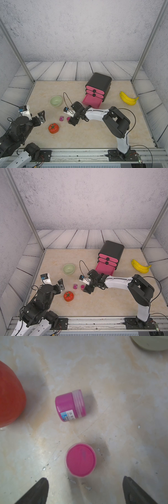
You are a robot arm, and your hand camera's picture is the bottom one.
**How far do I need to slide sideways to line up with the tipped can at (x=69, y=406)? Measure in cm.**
With respect to the gripper tips, the lateral displacement of the tipped can at (x=69, y=406) is 2.1 cm left.

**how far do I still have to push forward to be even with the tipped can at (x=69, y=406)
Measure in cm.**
The tipped can at (x=69, y=406) lies ahead of the gripper tips, along the gripper axis, by 4.7 cm.

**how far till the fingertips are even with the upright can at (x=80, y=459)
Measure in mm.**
The gripper's remaining advance to be level with the upright can at (x=80, y=459) is 9 mm.

